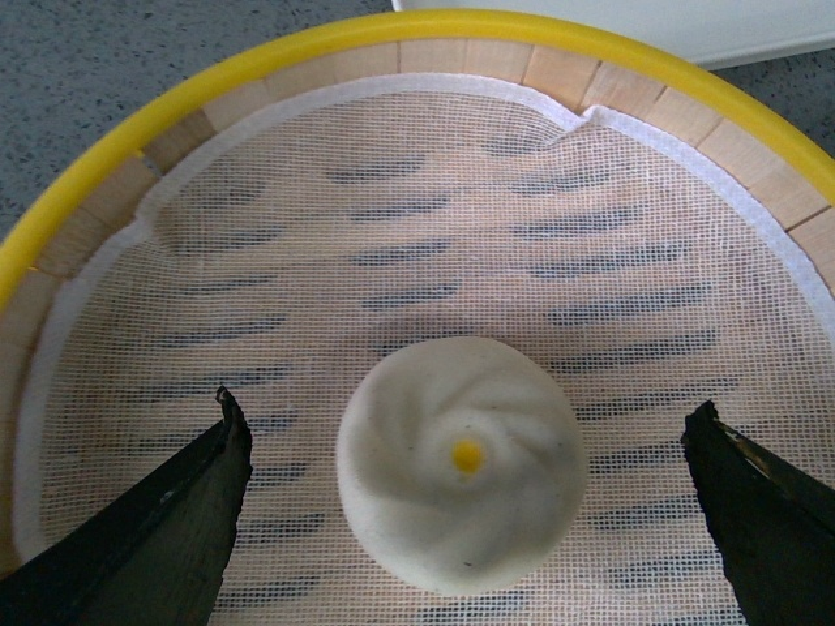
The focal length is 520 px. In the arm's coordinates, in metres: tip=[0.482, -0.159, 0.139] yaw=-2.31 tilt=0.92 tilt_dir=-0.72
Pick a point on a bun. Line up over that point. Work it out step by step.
Bun: pixel (461, 461)
Where the gripper would land: (462, 430)
Offset right in the image ≈ -0.001 m
Offset up in the image ≈ -0.006 m
Image right, in the arm's axes = (cos(yaw), sin(yaw)) = (cos(-2.31), sin(-2.31)) = (-0.674, -0.739)
Image up, in the arm's axes = (-sin(yaw), cos(yaw)) = (0.739, -0.674)
Move = offset right × image right + offset up × image up = -0.001 × (-0.674, -0.739) + (-0.006) × (0.739, -0.674) = (-0.004, 0.005) m
Target = tip + move = (0.482, -0.159) + (-0.004, 0.005) = (0.478, -0.154) m
Length of the move = √((-0.004)² + 0.005²) = 0.006 m
Already lined up (within 0.02 m)? 0.006 < 0.02, so yes
